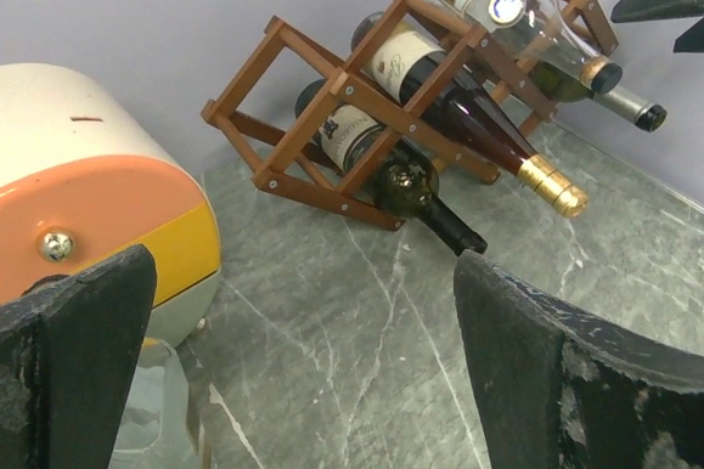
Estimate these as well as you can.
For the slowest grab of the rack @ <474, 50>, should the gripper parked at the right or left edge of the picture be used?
left

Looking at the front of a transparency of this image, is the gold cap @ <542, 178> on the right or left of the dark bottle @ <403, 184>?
right

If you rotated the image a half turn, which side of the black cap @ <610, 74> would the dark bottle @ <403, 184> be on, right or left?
right

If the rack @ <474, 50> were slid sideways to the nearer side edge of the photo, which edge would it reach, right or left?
right

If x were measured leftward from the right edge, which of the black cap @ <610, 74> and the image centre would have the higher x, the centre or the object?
the centre

